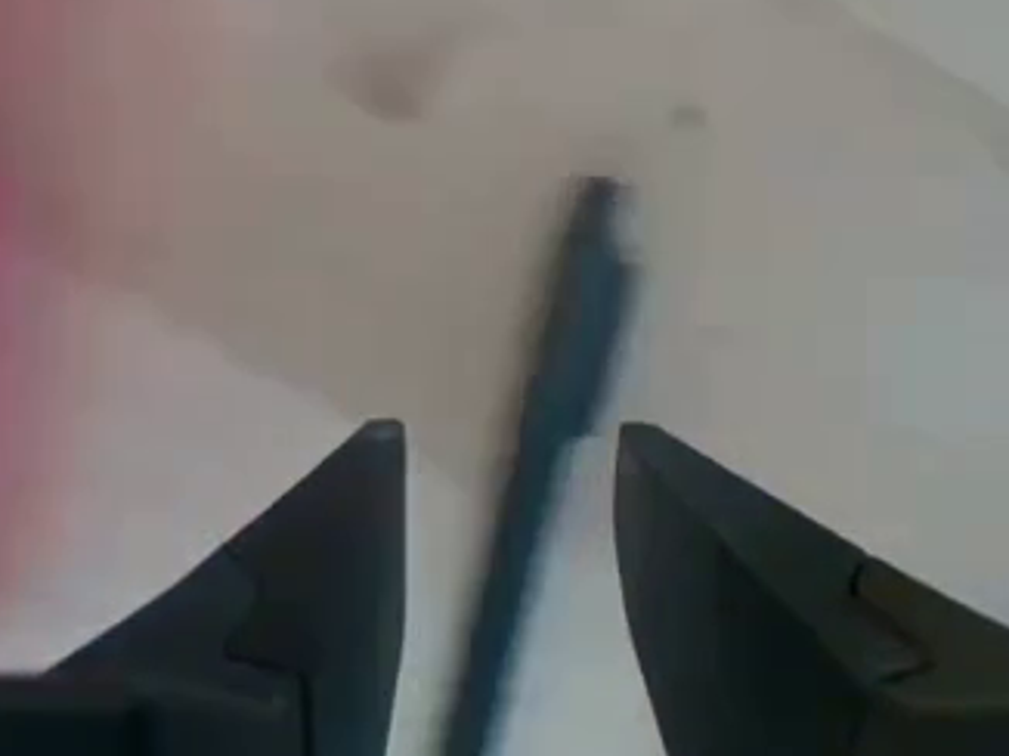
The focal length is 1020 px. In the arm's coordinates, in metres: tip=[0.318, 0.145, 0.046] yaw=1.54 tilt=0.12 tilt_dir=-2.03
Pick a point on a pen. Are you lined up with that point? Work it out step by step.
Pen: at (552, 364)
Spot straight below the gripper: (521, 300)
Error right in the image ≈ 0.005 m
Error up in the image ≈ -0.010 m
Image right, in the arm's axes = (cos(yaw), sin(yaw)) = (cos(1.54), sin(1.54)) = (0.031, 1.000)
Image up, in the arm's axes = (-sin(yaw), cos(yaw)) = (-1.000, 0.031)
Move = error right × image right + error up × image up = 0.005 × (0.031, 1.000) + (-0.010) × (-1.000, 0.031) = (0.010, 0.005) m
New position = tip + move = (0.318, 0.145) + (0.010, 0.005) = (0.328, 0.150) m
Distance to move = √(0.010² + 0.005²) = 0.011 m
Lined up (within 0.02 m)? 0.011 < 0.02, so yes
